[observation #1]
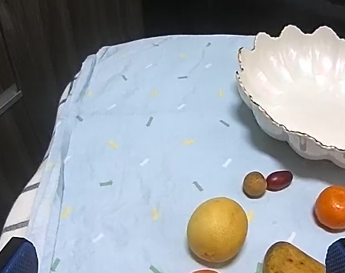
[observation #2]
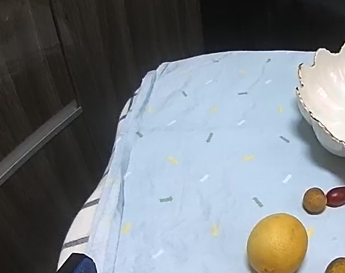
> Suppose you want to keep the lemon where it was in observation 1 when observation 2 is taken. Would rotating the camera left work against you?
yes
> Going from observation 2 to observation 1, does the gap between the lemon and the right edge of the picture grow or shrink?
grow
